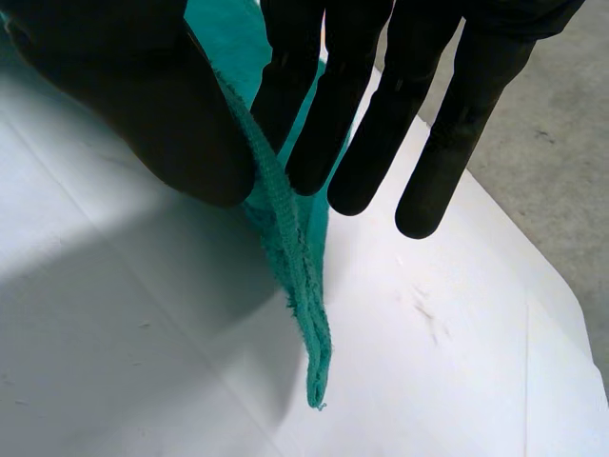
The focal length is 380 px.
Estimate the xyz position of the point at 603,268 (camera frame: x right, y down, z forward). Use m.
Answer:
(0.448, 0.065, 0.549)

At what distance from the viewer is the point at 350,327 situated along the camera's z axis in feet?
0.740

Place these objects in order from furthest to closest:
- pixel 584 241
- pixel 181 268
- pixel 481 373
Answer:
pixel 584 241, pixel 481 373, pixel 181 268

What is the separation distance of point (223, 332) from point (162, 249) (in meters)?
0.048

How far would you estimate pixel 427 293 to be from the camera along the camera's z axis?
0.302m

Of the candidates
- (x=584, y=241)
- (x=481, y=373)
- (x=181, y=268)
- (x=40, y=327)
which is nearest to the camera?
(x=40, y=327)

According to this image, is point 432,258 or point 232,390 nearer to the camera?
point 232,390

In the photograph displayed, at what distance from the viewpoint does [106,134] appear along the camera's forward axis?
191 millimetres

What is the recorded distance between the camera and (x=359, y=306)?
24.2 centimetres

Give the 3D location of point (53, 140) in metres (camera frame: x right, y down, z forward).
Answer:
(-0.114, -0.039, 0.172)

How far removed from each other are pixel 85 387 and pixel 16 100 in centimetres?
13.5

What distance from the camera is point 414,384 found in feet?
0.771

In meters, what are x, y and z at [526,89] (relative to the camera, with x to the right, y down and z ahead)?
(0.314, -0.190, 0.517)

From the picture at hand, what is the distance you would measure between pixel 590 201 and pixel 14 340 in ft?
2.129

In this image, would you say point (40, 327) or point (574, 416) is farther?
point (574, 416)

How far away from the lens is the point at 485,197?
55.2cm

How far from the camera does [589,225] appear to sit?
537 millimetres

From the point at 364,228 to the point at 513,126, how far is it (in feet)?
1.265

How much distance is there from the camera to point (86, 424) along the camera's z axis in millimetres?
127

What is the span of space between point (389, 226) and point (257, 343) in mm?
183

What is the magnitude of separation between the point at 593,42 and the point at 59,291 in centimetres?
61.0

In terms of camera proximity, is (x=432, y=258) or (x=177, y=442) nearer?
(x=177, y=442)

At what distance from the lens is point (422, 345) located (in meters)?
0.261
